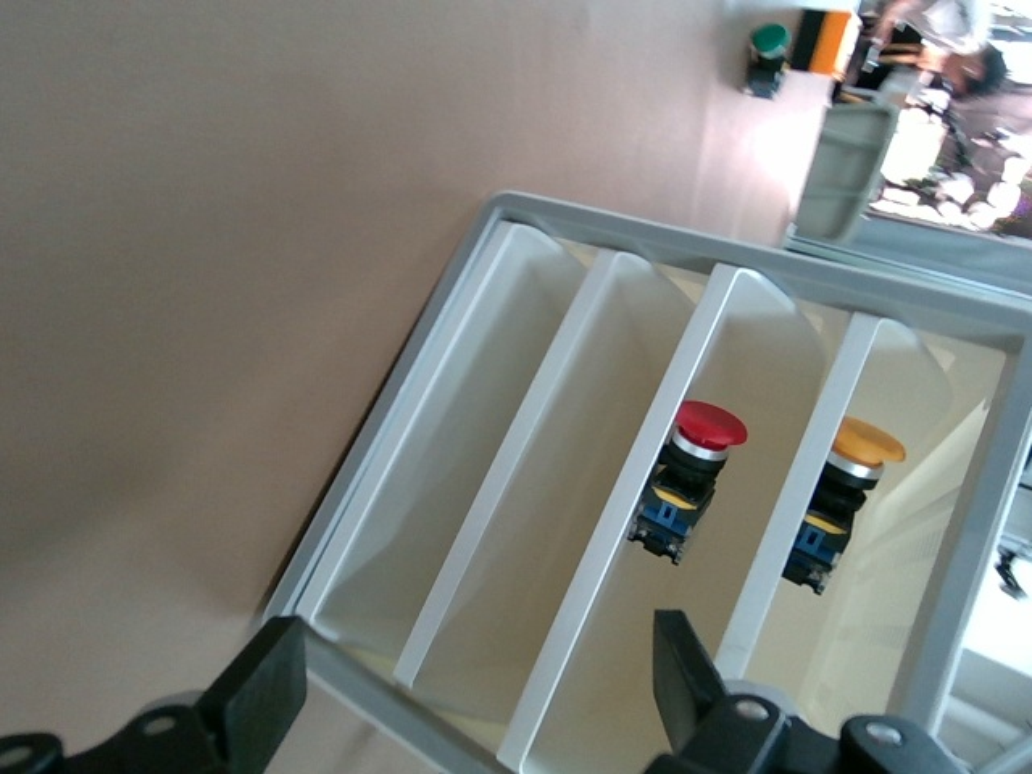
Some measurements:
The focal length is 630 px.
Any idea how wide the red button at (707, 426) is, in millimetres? About 33 mm across.
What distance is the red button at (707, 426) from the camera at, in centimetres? About 30.3 cm.
